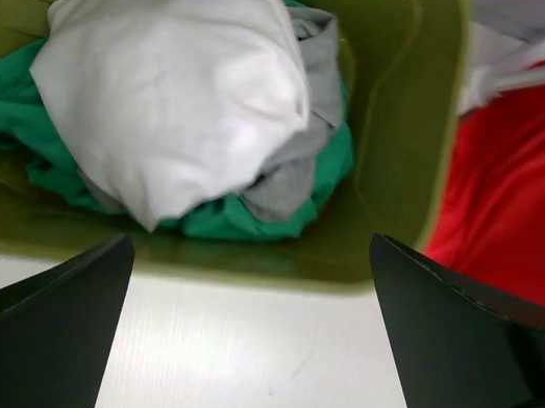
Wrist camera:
Say the depth of the spot at pixel column 152, row 41. (in centimetres) Format: JSON

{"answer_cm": 28.9}

Give me the depth of the bin @ column 398, row 146. (in centimetres) Format: JSON

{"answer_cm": 37.0}

Calculate the distance from the spot at pixel column 374, row 383 to the bin @ column 398, row 146. (in centimetres) Format: JSON

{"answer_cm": 32.4}

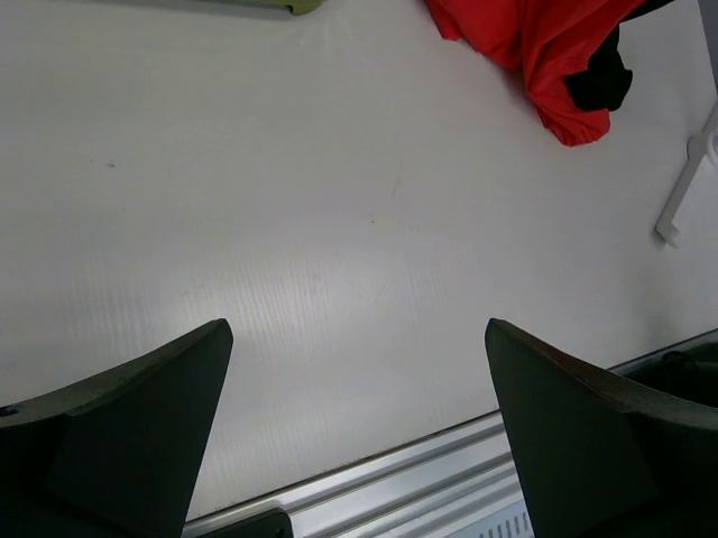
Say the depth of the spot at pixel column 646, row 216. (in centimetres) Format: JSON

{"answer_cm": 57.2}

Give me the depth of the white bench @ column 282, row 223. (in centimetres) Format: JSON

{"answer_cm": 36.8}

Calculate the distance from the spot at pixel column 283, row 81 to the white bench @ column 282, row 223. (in centimetres) Format: JSON

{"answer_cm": 12.6}

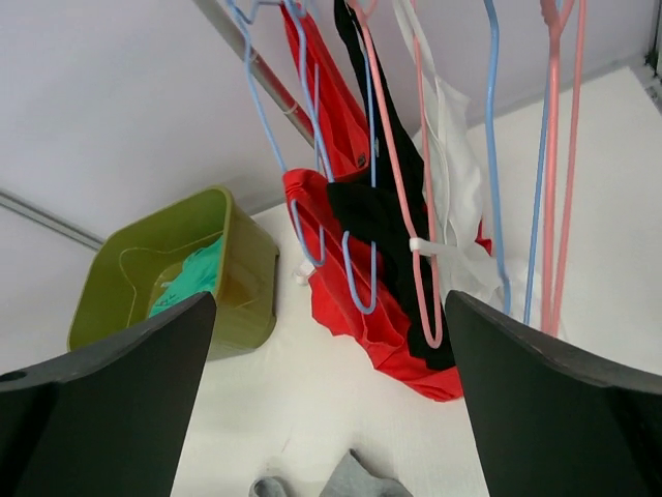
Say the depth of the green basin @ column 249, row 281. (in centimetres) Format: JSON

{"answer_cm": 67.2}

Give me the depth of the teal cloth @ column 191, row 273. (in centimetres) Format: JSON

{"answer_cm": 77.8}

Calculate the distance from the spot at pixel column 349, row 211 to the teal cloth @ column 191, row 273. (in centimetres) Format: JSON

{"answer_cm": 56.0}

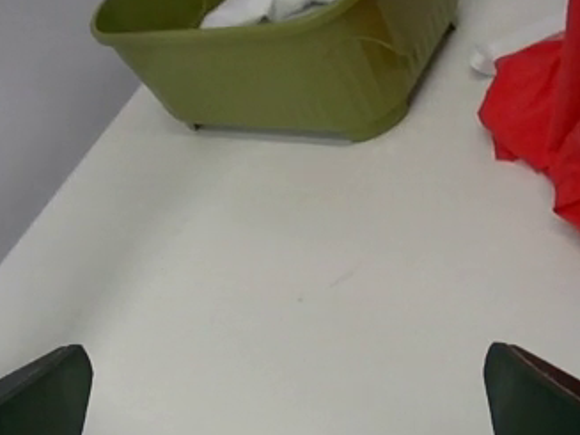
Say the depth of the bin @ column 290, row 73. (in centimetres) Format: JSON

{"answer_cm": 67.3}

Give me the depth of the spot at pixel column 348, row 32. (in centimetres) Format: JSON

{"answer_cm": 63.0}

Calculate the distance from the spot at pixel column 337, row 421 to the bin @ column 290, row 73. (in centimetres) Format: JSON

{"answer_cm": 33.0}

